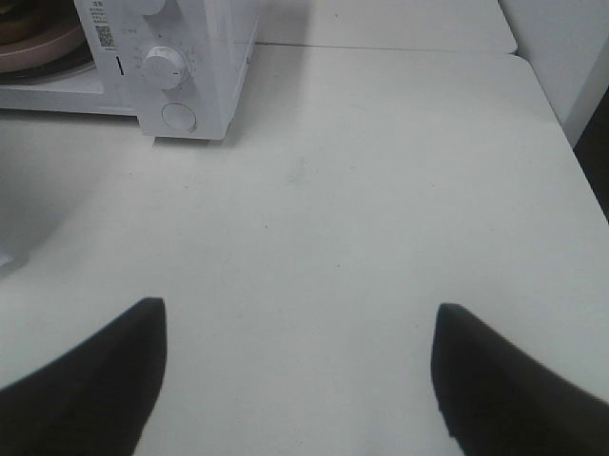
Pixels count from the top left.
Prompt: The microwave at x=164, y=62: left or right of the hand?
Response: left

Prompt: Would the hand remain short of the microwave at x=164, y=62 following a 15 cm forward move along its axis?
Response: yep

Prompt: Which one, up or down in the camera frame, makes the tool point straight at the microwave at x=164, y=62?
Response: up

